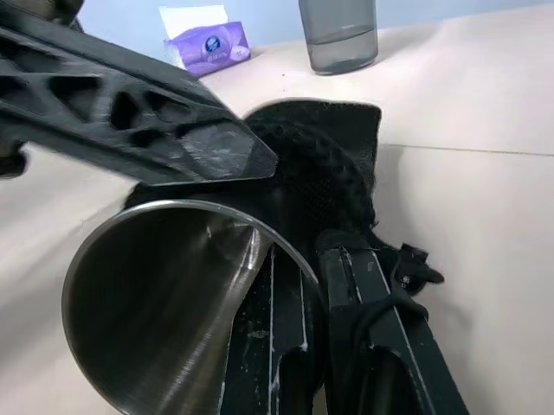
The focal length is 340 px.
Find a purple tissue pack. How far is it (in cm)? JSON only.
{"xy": [209, 49], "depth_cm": 55.7}
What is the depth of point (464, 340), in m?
0.108
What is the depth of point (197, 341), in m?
0.106
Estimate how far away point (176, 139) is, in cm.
7.3
